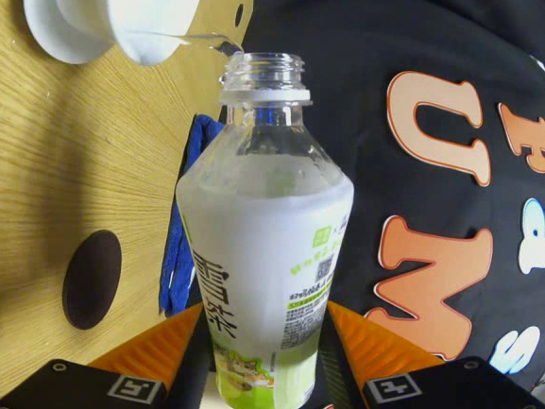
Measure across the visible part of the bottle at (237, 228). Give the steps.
True size ≈ 5.1 cm
Edges: (181, 216), (339, 250)
Size in pixels = sqrt((339 - 181)^2 + (250 - 216)^2) = 162 px
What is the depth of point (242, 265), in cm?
8.4
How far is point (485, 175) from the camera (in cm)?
60.7
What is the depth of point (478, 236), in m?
0.56
